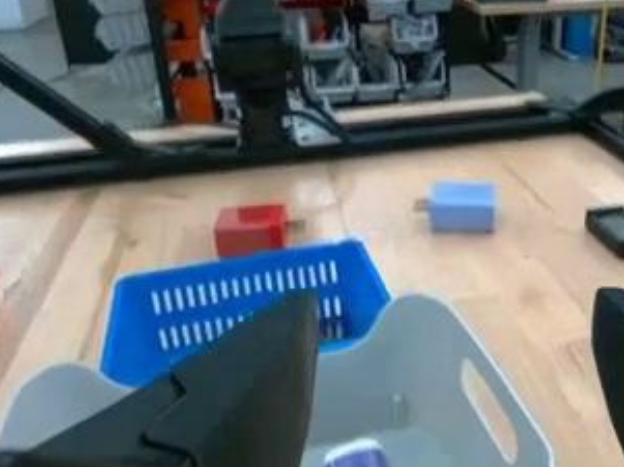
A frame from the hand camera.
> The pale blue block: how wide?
about 2in
